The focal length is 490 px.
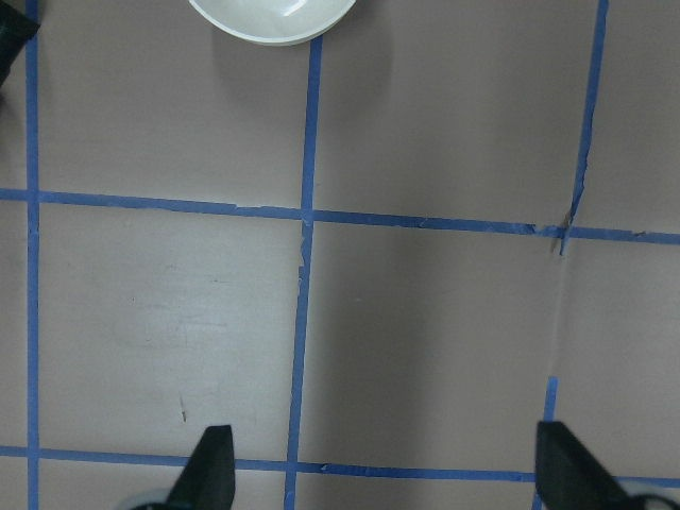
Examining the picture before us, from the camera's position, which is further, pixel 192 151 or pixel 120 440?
pixel 120 440

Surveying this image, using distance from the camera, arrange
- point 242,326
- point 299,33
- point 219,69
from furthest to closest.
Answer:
1. point 242,326
2. point 219,69
3. point 299,33

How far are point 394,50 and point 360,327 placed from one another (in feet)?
0.806

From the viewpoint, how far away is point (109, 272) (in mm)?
440

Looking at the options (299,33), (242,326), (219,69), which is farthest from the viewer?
(242,326)

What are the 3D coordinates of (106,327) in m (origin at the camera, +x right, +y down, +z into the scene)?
(-0.214, 0.064, 0.446)

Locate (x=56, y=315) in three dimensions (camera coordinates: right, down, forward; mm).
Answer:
(-258, 52, 443)

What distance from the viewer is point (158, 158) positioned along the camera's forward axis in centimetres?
42.8

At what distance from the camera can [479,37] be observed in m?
0.423

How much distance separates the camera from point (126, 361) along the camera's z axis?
0.450 metres

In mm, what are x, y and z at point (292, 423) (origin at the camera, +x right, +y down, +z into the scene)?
(-47, 156, 463)

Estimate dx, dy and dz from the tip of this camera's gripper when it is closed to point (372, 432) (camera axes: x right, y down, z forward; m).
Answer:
(0.015, 0.109, 0.306)

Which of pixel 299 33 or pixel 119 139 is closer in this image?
pixel 299 33

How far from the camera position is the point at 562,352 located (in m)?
0.460

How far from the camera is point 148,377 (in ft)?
1.486

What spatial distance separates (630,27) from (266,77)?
319 mm

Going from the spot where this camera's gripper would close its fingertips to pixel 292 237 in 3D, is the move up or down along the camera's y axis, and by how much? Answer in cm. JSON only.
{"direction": "up", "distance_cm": 7.5}

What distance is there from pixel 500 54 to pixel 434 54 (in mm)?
58

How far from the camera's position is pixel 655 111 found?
1.424 ft

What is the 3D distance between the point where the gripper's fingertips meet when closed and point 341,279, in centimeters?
28.9

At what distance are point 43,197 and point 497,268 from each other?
40.8cm

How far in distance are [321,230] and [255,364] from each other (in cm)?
13.9

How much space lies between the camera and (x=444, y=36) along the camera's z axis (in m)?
0.422

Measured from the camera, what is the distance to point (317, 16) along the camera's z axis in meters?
0.389

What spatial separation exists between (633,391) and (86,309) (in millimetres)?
514

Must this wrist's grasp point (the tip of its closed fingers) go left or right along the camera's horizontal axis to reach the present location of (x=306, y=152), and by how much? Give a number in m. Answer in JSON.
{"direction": "left", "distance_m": 0.044}
